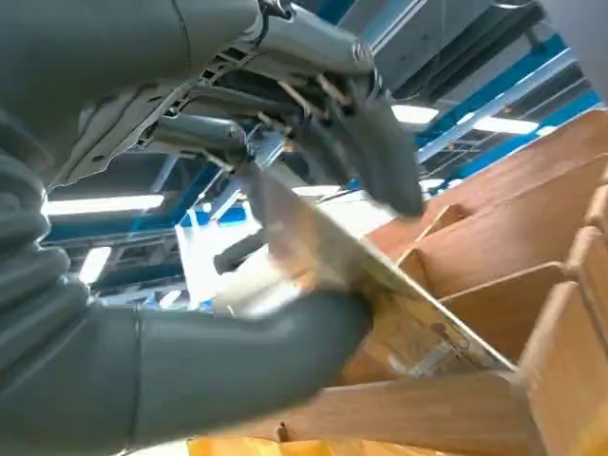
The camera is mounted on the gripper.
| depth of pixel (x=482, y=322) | 10.7 cm |
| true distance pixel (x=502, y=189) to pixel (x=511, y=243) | 4.9 cm |
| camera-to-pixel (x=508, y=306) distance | 10.0 cm |
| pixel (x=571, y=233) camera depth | 14.7 cm |
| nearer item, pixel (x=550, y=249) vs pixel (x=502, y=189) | pixel (x=550, y=249) |
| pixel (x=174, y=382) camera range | 7.6 cm |
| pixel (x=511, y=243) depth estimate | 16.5 cm |
